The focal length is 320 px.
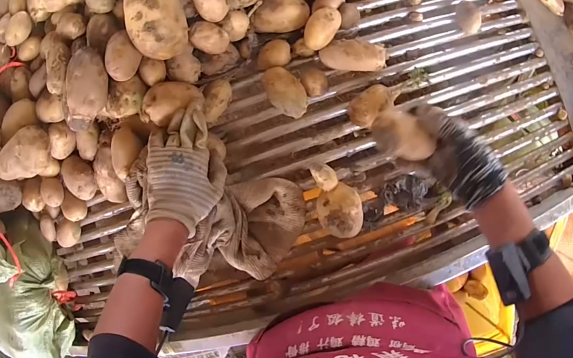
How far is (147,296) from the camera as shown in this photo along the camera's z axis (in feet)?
0.931

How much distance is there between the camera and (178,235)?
37.0cm

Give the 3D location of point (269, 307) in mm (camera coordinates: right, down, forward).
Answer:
(-34, 218, 519)

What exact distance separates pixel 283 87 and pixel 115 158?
0.874 feet

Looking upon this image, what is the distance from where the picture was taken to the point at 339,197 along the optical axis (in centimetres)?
42.7

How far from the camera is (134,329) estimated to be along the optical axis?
0.250m

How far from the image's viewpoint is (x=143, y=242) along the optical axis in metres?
0.349

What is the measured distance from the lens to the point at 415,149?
1.142ft

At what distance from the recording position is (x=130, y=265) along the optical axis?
1.036ft

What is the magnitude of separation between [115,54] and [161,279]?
11.00 inches

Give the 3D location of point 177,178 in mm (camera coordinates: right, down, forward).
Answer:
(-136, 3, 389)

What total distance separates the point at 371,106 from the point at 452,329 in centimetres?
32.1

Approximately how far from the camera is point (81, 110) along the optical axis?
1.207ft

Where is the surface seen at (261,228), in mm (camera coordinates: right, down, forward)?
(-39, 76, 494)

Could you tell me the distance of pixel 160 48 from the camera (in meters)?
0.359

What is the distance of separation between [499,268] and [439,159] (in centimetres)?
15.5
